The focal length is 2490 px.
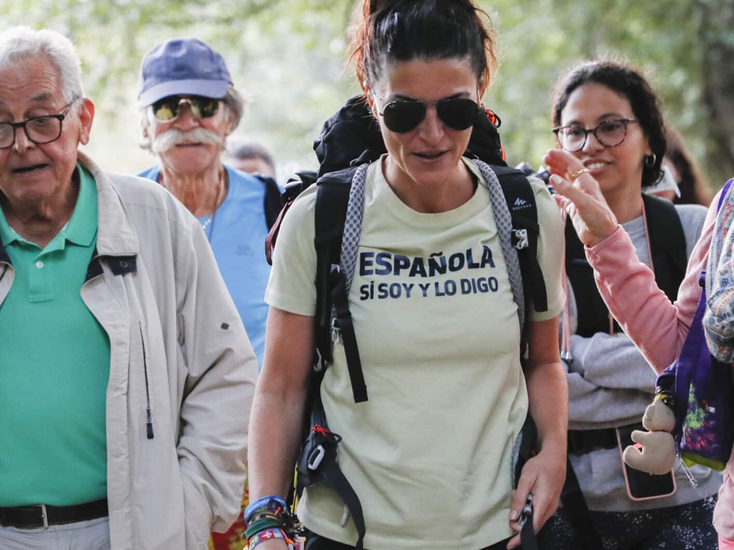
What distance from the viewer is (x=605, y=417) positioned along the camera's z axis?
818 cm

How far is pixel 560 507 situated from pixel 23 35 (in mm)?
2364

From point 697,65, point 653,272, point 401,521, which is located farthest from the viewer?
point 697,65

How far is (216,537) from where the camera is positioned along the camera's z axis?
31.4 feet

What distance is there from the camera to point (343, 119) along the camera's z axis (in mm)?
6557

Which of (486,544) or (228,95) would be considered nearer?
(486,544)

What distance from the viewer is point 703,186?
12508 millimetres

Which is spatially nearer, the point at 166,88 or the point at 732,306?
the point at 732,306

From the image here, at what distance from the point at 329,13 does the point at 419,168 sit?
29.2m

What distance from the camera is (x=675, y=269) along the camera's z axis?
28.1 feet

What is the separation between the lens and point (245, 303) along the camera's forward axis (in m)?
9.70

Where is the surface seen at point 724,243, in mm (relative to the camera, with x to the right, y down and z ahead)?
(928, -83, 6458)

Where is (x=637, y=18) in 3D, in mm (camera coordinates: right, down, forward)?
(3331, -3162, 30682)

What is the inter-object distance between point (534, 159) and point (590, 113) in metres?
29.6

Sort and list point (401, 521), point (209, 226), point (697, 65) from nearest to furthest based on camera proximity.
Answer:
point (401, 521)
point (209, 226)
point (697, 65)

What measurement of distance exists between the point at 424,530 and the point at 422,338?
1.44 feet

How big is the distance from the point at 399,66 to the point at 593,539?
2805 mm

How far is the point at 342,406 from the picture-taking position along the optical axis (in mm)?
5855

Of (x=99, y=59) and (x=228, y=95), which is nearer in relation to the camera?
(x=228, y=95)

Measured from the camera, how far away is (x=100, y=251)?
6.92m

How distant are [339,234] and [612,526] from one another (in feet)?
8.62

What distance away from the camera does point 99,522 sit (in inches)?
265

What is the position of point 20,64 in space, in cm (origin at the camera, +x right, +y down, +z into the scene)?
(-98, -60, 708)
